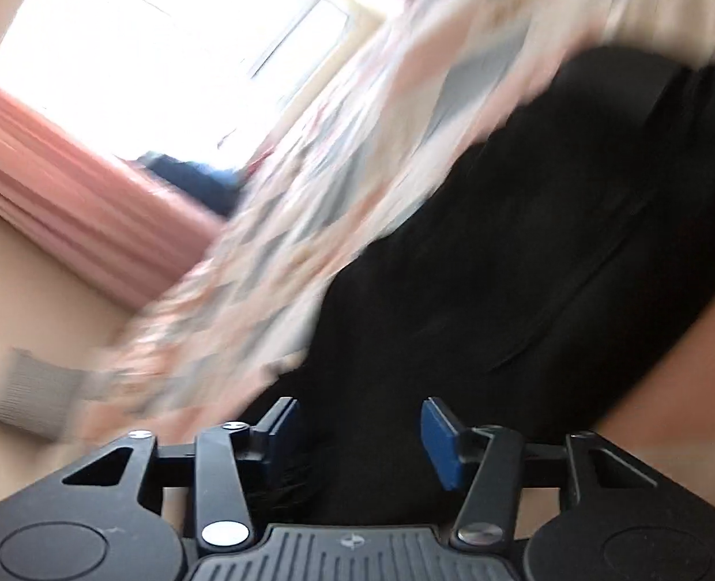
Camera-to-spot at pixel [109, 18] range in meters? A rough figure will do. Number only.
2.2
Work out whether the spot at pixel [183, 423] or the spot at pixel [229, 36] is the more distant one.
spot at pixel [229, 36]
What depth would a depth sensor at the camera report for the spot at pixel [126, 13] in meters? A rough figure will do. Number only.
2.2
Report the depth value at the spot at pixel [78, 4]. Give it in meters. A rough figure will do. Number only.
2.0
